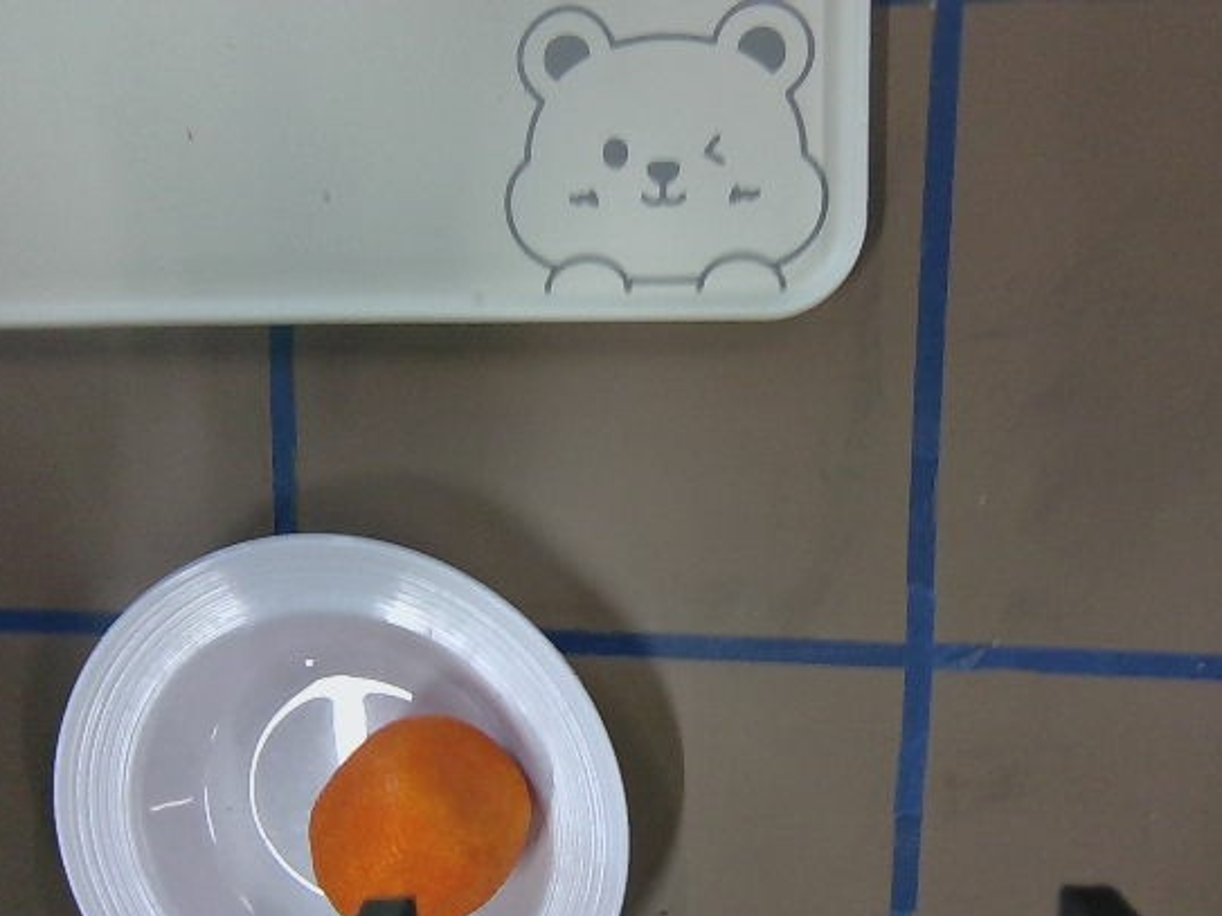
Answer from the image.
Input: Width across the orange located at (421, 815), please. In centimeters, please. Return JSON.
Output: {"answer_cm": 7.8}
